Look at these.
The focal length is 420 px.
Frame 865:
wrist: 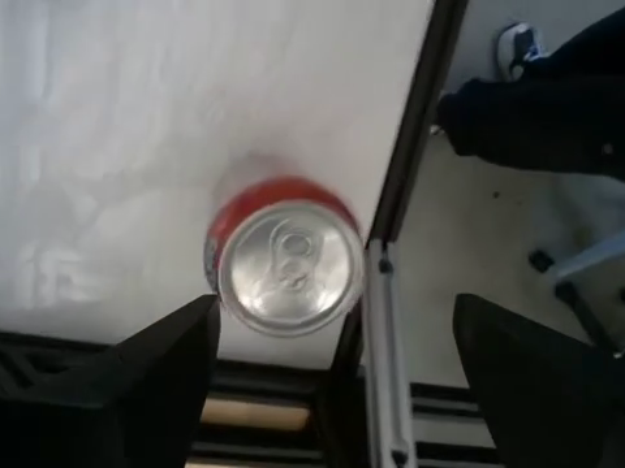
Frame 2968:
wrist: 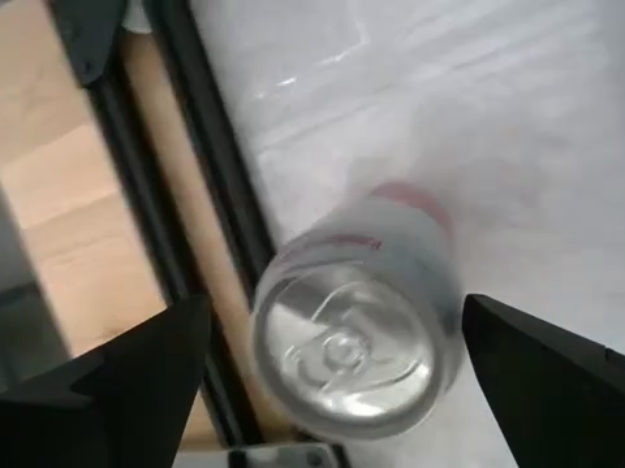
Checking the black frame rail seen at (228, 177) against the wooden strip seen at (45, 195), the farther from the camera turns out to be the wooden strip.
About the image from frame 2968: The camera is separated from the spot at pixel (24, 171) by 283 mm.
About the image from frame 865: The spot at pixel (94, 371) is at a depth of 64 mm.
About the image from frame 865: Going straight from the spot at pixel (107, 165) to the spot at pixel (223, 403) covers 173 mm.
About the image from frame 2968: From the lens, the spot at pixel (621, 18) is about 182 mm away.
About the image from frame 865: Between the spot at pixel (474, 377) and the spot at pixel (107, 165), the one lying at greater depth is the spot at pixel (107, 165).
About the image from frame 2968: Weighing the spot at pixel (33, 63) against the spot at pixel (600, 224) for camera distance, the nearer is the spot at pixel (600, 224).
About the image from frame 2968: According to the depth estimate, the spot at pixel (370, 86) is 216 mm from the camera.
